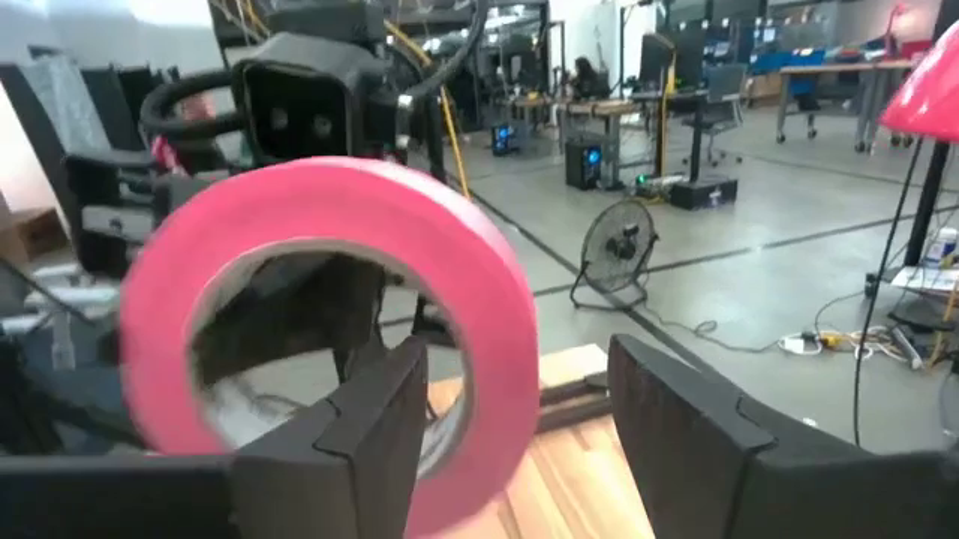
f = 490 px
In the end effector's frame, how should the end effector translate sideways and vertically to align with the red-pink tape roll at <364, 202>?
3.9 centimetres left, 2.9 centimetres up
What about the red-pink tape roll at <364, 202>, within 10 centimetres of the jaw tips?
Yes
